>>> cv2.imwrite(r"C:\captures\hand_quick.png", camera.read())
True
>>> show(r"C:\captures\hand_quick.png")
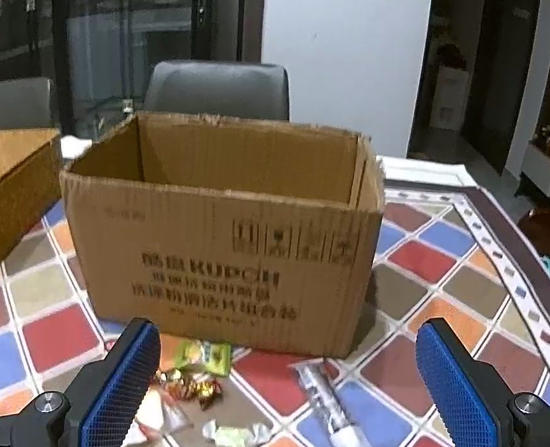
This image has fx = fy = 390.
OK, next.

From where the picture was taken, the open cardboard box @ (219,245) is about twenty-seven centimetres away.
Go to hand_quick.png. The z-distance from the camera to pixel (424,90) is three hundred twenty centimetres.
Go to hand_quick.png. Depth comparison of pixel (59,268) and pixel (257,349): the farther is pixel (59,268).
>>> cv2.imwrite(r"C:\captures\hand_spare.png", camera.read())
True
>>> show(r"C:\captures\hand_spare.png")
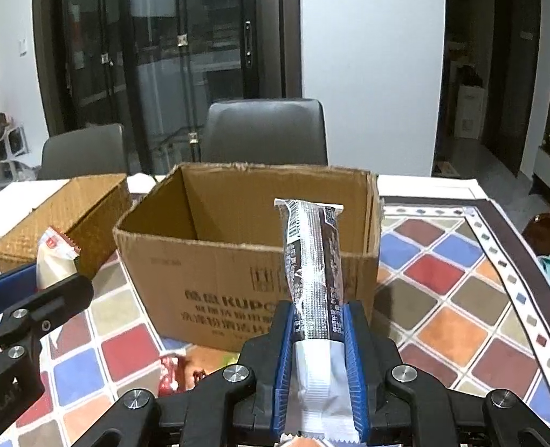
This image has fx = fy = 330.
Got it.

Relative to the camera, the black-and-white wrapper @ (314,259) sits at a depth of thirteen centimetres.
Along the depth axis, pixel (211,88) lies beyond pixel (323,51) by thirty centimetres.
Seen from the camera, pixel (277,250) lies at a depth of twenty-four centimetres.
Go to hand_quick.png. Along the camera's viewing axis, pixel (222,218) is twenty-five centimetres out.
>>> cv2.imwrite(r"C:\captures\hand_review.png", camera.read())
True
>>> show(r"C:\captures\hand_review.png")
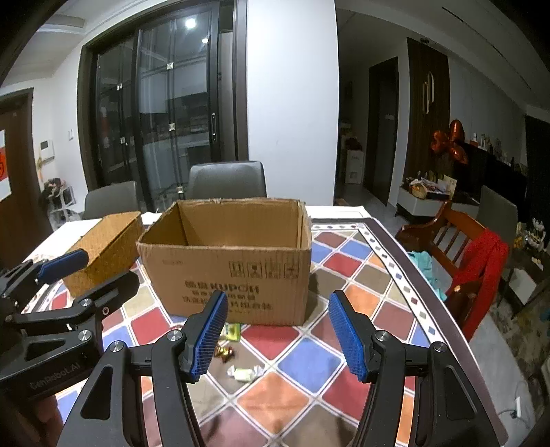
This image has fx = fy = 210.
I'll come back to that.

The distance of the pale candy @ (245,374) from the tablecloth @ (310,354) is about ten centimetres.
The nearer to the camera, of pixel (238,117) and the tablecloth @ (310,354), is the tablecloth @ (310,354).
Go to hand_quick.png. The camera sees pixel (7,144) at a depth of forty-seven centimetres.
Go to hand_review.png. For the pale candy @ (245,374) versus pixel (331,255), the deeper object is pixel (331,255).
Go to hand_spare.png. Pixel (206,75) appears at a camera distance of one hundred fifty centimetres.
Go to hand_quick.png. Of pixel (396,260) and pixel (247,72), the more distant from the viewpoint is pixel (247,72).
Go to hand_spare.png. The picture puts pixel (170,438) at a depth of seven centimetres.
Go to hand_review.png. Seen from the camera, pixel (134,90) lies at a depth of one hundred eight centimetres.
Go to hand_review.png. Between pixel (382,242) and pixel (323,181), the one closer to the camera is pixel (382,242).
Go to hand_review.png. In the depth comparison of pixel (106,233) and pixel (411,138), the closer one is pixel (106,233).
